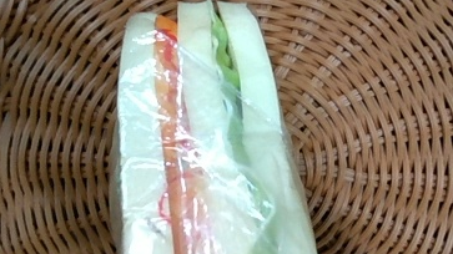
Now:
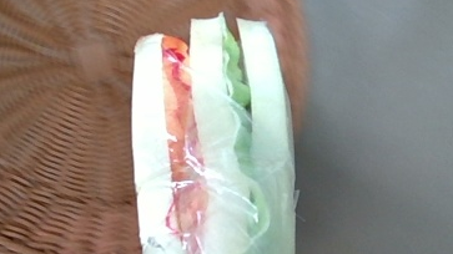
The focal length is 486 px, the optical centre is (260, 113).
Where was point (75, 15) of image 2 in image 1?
hidden
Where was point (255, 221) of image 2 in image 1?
moved
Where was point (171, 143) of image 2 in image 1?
moved
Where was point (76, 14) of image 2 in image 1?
hidden
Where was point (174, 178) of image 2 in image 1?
moved
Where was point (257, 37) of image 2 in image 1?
moved
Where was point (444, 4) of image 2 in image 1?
out of view
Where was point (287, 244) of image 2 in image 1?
moved
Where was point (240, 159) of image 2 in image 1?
moved
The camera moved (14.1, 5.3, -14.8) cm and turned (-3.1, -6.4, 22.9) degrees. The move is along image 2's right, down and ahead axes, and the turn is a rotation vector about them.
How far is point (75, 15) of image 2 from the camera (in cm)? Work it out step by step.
Same point in image 1: hidden, so can't triangulate
Estimated depth ≈ 35.4 cm
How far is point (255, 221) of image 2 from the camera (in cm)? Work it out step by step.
Same point in image 1: it moved, so can't triangulate
Estimated depth ≈ 12.8 cm
